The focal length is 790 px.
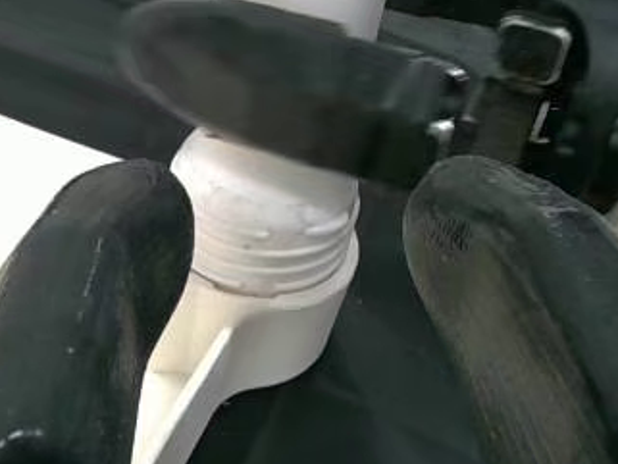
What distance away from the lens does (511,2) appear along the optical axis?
14.0cm

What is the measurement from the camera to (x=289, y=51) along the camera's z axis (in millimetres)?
135

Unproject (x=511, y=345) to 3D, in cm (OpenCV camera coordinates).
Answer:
(1.8, 1.0, 7.5)

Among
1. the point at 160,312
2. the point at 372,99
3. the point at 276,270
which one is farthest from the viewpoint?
the point at 276,270

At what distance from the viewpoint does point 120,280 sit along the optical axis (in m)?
0.072

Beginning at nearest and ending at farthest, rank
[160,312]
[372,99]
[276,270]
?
[160,312], [372,99], [276,270]

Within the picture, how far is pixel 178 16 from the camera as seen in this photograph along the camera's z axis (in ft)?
0.470

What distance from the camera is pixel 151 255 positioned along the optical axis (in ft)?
0.281

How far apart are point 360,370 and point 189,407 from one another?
0.066 meters

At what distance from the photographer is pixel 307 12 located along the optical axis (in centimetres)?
14.8

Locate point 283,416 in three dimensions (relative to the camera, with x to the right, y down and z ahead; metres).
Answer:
(-0.007, 0.048, 0.212)

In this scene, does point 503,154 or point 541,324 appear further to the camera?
point 503,154

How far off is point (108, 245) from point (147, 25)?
85 millimetres

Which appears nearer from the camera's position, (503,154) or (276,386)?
(503,154)

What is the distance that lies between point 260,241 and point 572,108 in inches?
2.95

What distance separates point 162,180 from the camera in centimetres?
9.5

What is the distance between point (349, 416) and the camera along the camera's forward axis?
215mm

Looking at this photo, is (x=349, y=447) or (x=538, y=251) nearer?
(x=538, y=251)

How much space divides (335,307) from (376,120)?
0.288 ft

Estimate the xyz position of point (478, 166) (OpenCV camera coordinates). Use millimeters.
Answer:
(20, -8, 95)

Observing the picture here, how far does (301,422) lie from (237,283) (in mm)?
47

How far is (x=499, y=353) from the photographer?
77 millimetres
